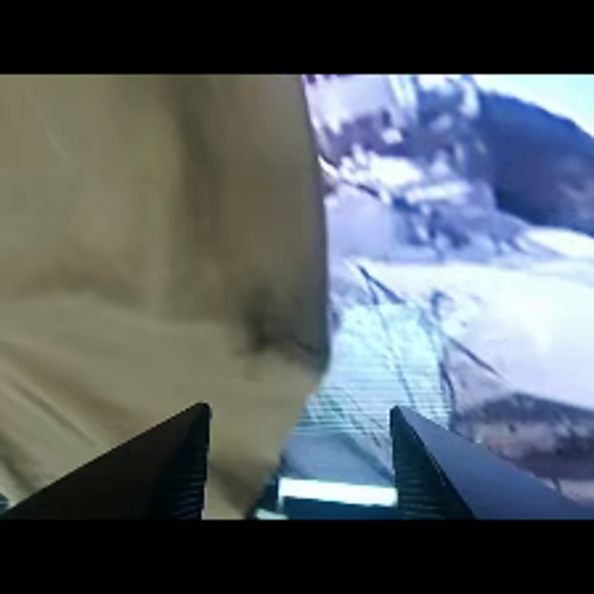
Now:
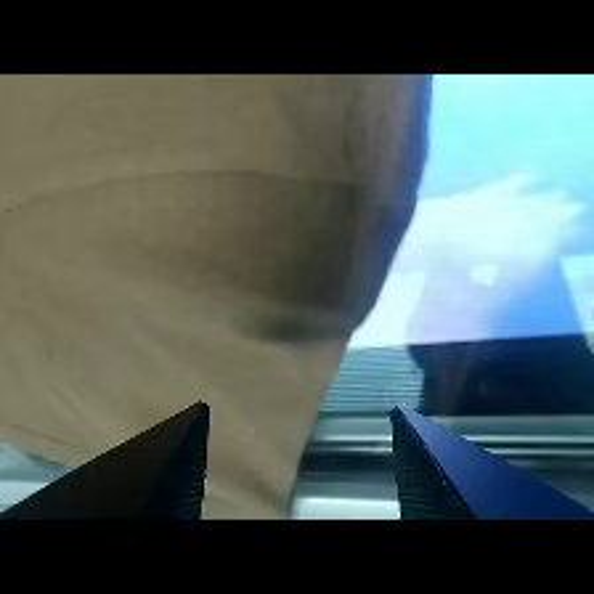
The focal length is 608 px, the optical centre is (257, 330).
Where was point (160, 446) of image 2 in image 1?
on the gripper
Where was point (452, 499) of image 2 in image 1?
on the gripper
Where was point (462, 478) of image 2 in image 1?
on the gripper
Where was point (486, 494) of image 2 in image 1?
on the gripper
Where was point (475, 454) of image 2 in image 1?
on the gripper
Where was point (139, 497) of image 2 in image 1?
on the gripper
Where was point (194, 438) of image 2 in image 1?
on the gripper
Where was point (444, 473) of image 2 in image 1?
on the gripper
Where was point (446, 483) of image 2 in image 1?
on the gripper
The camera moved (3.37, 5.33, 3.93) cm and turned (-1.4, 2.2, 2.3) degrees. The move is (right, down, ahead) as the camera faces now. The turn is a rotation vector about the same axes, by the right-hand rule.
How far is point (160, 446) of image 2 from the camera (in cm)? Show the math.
Match in image 1: it moves with the camera, so can't triangulate
Depth ~ 13.3 cm
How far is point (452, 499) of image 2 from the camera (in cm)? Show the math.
Match in image 1: it moves with the camera, so can't triangulate
Depth ~ 12.7 cm
